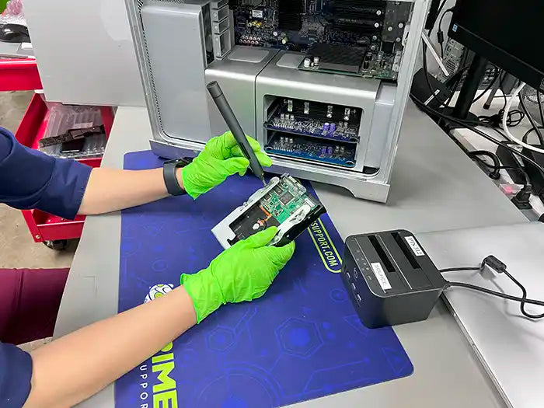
Question: Longest visible extent of the hard disk drive located at (271, 214), in centimeters? Roughly is fine. Leave out the unit.
Answer: 15

Question: Longest visible extent of the screwdriver located at (235, 129), in centimeters? Roughly is fine. Leave out the unit.
Answer: 17

Question: Could you tell me the width of the hard disk drive located at (271, 214), in centimeters? Roughly is fine. Leave out the unit.
Answer: 9

Question: At what distance from the camera does the hard disk drive located at (271, 214) appear, in centimeters? Roughly is fine. Leave out the unit.
Answer: 83

Question: What distance separates the hard disk drive located at (271, 214) from the green nitrile glove located at (238, 273), in centimeters? Roughly is fine. Leave out the unit.
Answer: 12

